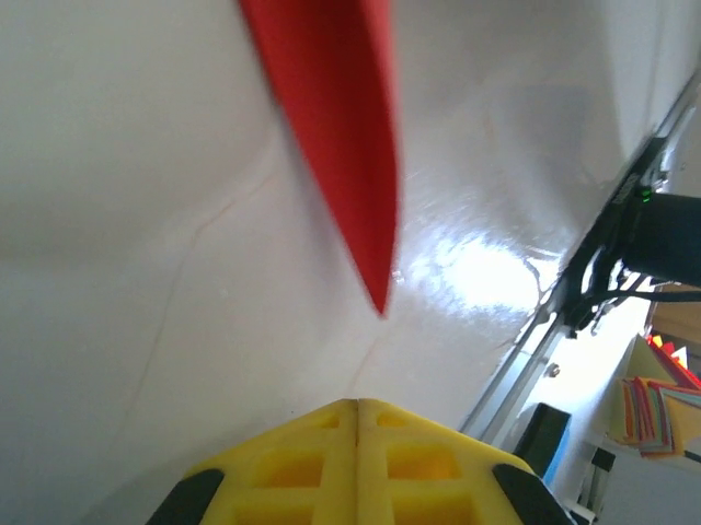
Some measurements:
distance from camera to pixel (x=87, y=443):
6.9 cm
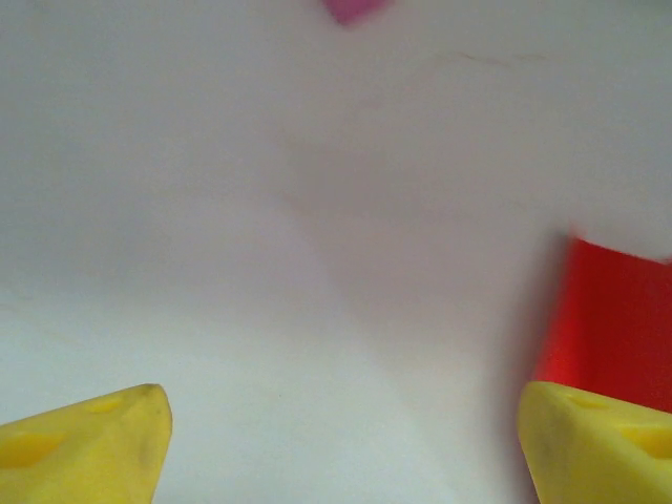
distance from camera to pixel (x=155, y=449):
8.8 cm
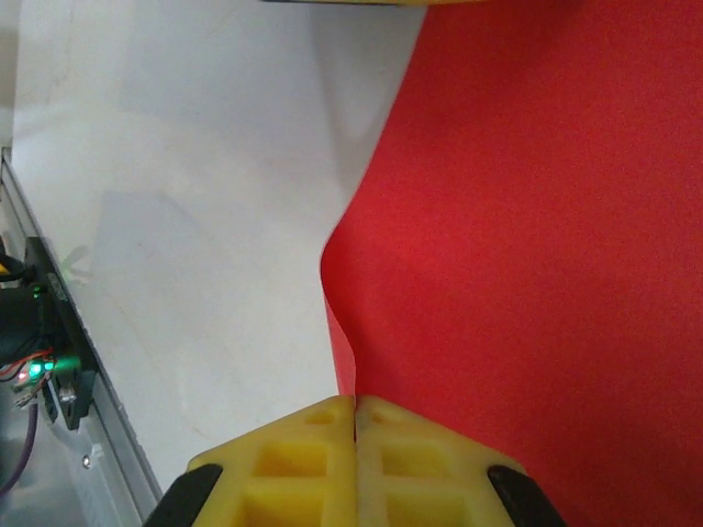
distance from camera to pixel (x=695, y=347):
7.2 cm
